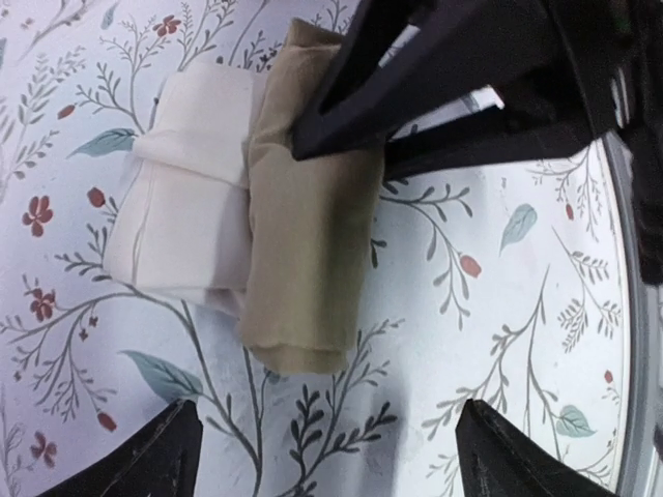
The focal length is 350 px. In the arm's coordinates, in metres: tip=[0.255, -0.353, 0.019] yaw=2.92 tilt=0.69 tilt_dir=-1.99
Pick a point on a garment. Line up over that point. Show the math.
Garment: at (312, 209)
Where the gripper would land: (321, 408)
Gap right in the picture ≈ -0.007 m
Gap up in the picture ≈ 0.057 m
Picture right, in the arm's axes = (cos(yaw), sin(yaw)) = (cos(2.92), sin(2.92)) = (-0.976, 0.220)
Picture up, in the arm's axes = (-sin(yaw), cos(yaw)) = (-0.220, -0.976)
Move = gap right × picture right + gap up × picture up = -0.007 × (-0.976, 0.220) + 0.057 × (-0.220, -0.976) = (-0.006, -0.057) m
Target = tip + move = (0.255, -0.353) + (-0.006, -0.057) = (0.249, -0.410) m
Length of the move = √((-0.006)² + (-0.057)²) = 0.057 m
Lined up before the move (within 0.02 m)? 0.057 ≥ 0.02, so no
